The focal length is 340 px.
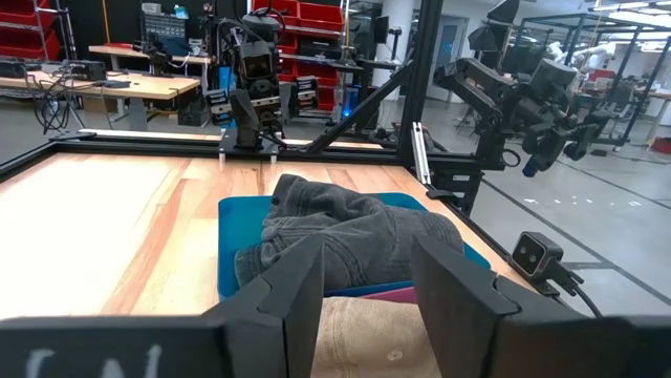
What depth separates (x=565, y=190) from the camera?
127.74 inches

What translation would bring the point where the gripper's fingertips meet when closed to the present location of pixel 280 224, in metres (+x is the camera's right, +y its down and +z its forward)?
(-0.071, 0.015, 0.247)

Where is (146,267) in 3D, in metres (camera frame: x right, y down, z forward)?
(-0.226, 0.089, 0.396)

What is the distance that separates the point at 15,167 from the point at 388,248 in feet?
2.22

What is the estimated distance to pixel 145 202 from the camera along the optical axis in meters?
0.54

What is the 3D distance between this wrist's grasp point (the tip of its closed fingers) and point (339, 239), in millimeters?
187

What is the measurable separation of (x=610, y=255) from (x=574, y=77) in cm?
206.7

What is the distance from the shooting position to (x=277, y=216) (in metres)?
0.39

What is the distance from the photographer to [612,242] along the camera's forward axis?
2.35m

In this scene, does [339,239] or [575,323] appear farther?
[339,239]

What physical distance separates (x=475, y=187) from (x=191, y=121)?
220.1cm

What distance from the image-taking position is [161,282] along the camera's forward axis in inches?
14.77

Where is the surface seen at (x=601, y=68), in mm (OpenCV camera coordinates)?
(3118, -1456, 3982)

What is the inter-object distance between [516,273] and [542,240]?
0.06 metres

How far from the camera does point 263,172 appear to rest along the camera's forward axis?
28.44 inches

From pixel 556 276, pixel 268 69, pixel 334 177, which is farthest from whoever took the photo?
pixel 334 177

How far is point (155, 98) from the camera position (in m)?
1.86

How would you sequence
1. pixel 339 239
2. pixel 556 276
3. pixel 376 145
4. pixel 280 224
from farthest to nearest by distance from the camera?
pixel 376 145
pixel 556 276
pixel 280 224
pixel 339 239

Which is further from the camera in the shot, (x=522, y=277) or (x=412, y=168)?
(x=412, y=168)

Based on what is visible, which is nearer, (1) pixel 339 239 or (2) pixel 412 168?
(1) pixel 339 239

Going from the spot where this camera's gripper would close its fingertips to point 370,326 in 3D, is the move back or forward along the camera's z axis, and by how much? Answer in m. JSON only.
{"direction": "forward", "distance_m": 0.099}

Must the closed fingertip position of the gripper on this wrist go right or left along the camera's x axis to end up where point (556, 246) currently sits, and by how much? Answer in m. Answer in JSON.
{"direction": "right", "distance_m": 0.263}

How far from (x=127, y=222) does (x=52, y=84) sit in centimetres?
187.0

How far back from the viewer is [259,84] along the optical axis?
574 millimetres

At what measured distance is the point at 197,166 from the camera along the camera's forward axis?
0.71 meters

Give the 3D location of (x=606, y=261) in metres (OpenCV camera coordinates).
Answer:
(1.679, 0.440, 2.102)

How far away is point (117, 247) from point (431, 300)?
45.4cm
